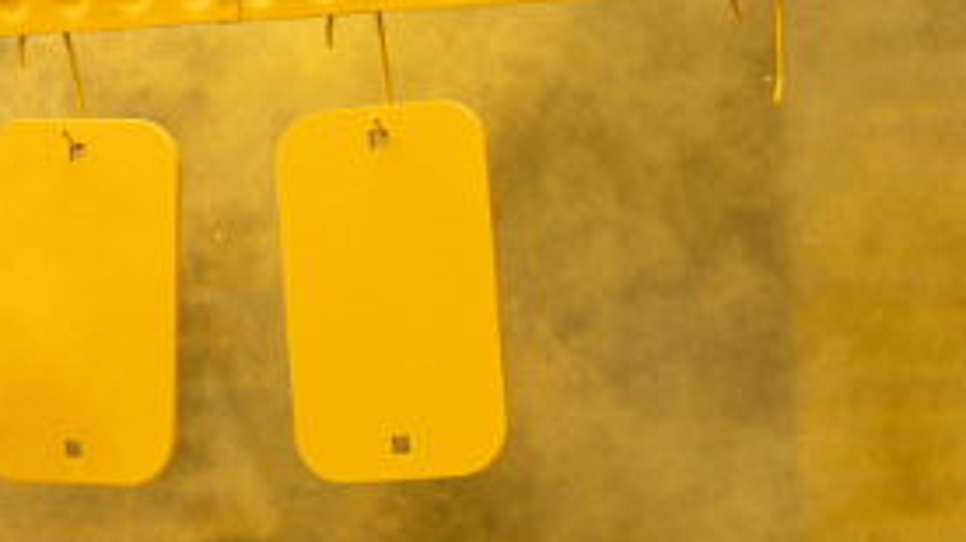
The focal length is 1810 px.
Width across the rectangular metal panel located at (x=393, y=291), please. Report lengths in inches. Approximately 3.9 inches
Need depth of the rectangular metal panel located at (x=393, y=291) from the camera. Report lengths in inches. Approximately 33.5 inches
